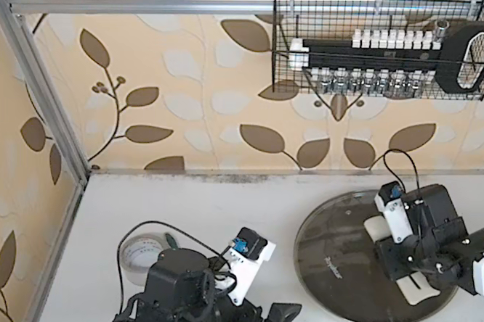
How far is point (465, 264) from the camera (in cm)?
65.0
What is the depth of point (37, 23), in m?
0.99
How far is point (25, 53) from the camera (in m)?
1.00
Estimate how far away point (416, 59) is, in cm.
86.0
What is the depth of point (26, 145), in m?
1.05
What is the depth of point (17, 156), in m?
1.01
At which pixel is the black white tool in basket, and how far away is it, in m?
(375, 59), 0.847 m
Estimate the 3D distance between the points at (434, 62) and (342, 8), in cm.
19.7
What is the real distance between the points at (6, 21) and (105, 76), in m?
0.19
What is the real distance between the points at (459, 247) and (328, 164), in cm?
63.0
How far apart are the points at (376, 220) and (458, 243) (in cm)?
26.8
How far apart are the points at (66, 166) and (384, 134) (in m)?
0.72
